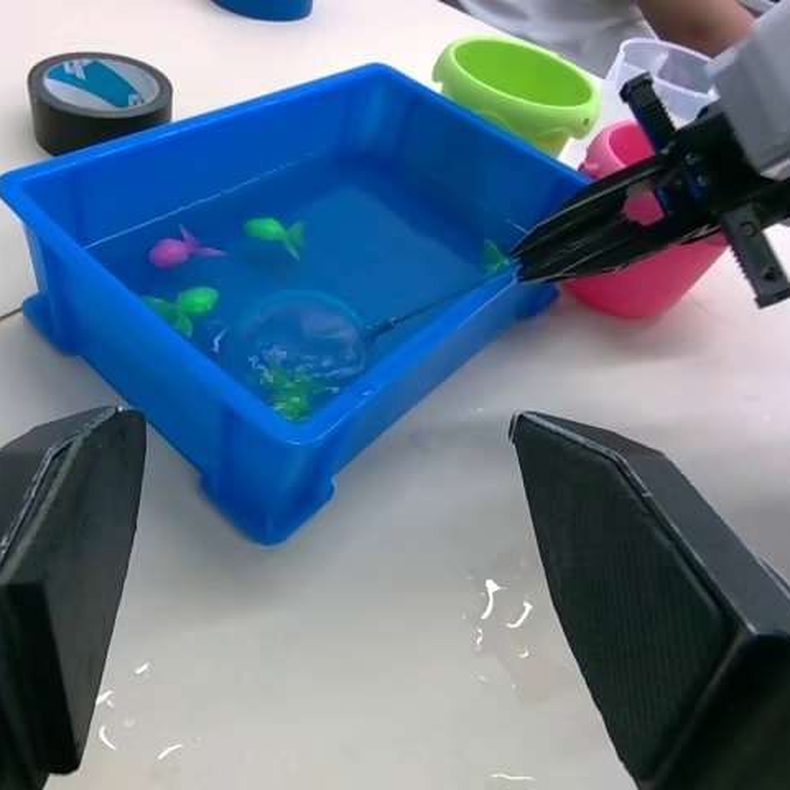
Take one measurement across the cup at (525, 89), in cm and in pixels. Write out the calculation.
Physical span: about 10.5 cm
Endpoints: (447, 46), (591, 126)
Span in pixels = sqrt((591 - 447)^2 + (126 - 46)^2) = 165 px
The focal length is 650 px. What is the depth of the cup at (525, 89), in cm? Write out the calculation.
Depth = focal length * physical span / span in pixels = 650 * 10.5 / 165 = 41.4 cm
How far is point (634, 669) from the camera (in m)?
0.067
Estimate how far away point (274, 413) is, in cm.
21.0
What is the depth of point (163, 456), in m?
0.262
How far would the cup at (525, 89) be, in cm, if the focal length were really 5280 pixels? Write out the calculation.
Depth = focal length * physical span / span in pixels = 5280 * 10.5 / 165 = 336.0 cm
